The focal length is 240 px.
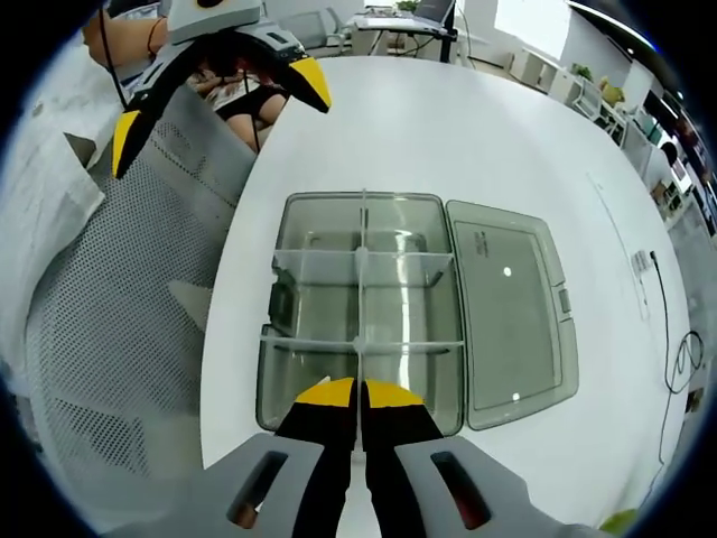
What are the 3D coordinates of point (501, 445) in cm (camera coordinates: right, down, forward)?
(11.6, 14.0, 12.9)

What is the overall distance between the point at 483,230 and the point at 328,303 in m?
0.140

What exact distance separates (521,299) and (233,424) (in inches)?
9.86

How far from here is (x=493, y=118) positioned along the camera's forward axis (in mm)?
309

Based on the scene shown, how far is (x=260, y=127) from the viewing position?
91.6cm

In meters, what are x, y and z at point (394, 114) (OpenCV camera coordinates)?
(0.053, -0.240, 0.297)

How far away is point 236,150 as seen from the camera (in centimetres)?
24.2

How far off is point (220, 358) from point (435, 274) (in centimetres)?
18.5

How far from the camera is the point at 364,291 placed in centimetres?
18.5

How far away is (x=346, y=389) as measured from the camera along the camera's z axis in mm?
97

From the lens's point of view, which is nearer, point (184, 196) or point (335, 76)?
point (184, 196)

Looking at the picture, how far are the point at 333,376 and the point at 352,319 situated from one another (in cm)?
4.5

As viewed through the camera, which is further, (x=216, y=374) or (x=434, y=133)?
(x=434, y=133)

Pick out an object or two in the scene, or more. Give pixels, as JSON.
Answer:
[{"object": "clear plastic box", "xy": [314, 305]}, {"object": "clear divider", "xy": [359, 294]}, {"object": "mesh chair", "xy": [124, 337]}]

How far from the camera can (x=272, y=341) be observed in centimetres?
12.5

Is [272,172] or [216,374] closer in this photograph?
[216,374]

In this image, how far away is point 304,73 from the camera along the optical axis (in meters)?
0.111

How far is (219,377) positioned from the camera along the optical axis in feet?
0.520
